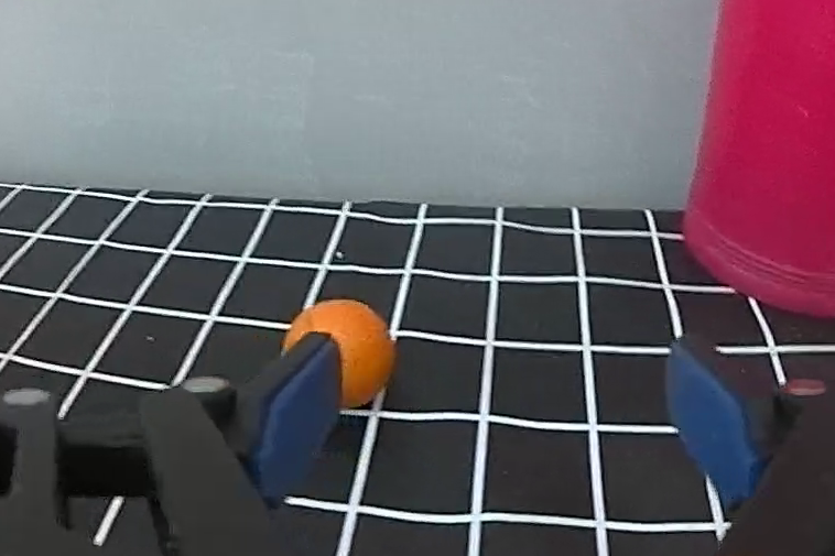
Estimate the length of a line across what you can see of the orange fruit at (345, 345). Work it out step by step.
Actual span ~ 3.7 cm
Opposite edges: (307, 309), (386, 383)
Span in pixels = sqrt((386 - 307)**2 + (383 - 309)**2) = 108 px
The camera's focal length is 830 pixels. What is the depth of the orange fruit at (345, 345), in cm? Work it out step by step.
Distance = focal length * actual span / span in pixels = 830 * 3.7 / 108 = 28.4 cm
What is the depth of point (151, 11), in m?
0.418
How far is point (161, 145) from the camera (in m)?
0.447
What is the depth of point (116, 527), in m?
0.198
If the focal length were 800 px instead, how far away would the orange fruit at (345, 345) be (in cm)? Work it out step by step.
Distance = focal length * actual span / span in pixels = 800 * 3.7 / 108 = 27.4 cm
